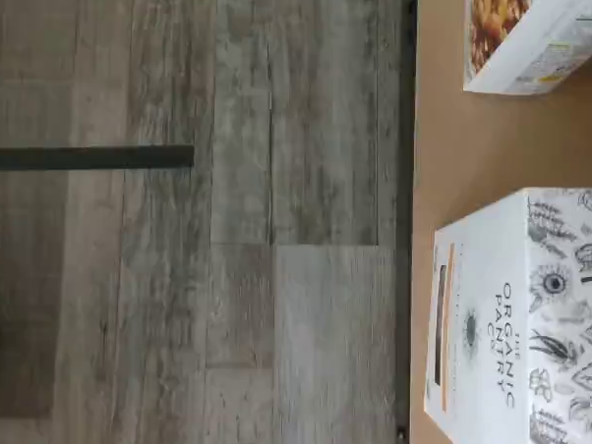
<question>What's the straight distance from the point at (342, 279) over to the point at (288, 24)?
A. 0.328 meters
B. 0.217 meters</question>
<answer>B</answer>
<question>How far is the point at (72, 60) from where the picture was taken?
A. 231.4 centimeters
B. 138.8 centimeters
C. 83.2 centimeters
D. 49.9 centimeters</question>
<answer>D</answer>
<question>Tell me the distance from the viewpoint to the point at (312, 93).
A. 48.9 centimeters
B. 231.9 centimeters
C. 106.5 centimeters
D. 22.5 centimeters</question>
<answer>A</answer>
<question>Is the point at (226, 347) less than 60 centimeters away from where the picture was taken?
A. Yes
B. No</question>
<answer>A</answer>
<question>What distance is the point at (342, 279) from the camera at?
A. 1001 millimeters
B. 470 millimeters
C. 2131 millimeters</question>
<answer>B</answer>
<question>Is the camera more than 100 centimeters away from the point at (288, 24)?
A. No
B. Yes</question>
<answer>A</answer>
